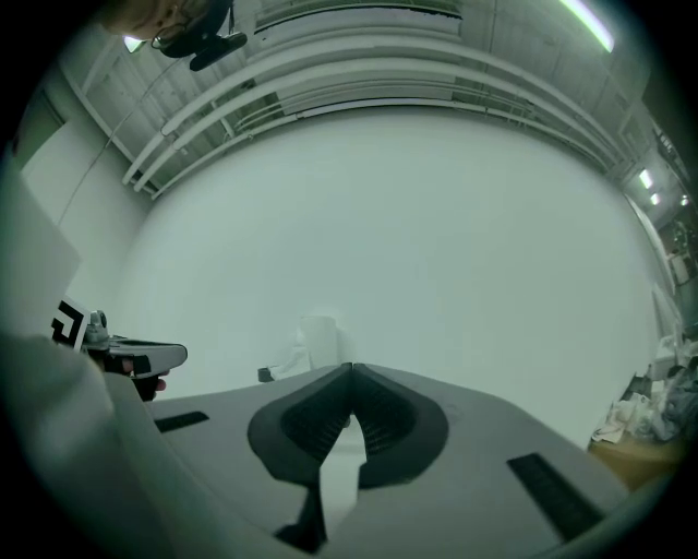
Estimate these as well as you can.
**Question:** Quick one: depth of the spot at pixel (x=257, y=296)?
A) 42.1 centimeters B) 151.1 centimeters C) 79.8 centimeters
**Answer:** A

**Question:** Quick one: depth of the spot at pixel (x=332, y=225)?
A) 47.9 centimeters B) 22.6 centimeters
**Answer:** A

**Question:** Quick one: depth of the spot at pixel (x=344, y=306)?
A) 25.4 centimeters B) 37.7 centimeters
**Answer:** B

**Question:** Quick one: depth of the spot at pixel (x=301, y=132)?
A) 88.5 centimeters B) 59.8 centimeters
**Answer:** A

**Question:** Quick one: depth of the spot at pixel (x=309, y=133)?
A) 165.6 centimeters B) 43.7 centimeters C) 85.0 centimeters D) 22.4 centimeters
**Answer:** C

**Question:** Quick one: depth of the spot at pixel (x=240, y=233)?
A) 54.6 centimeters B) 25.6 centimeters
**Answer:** A

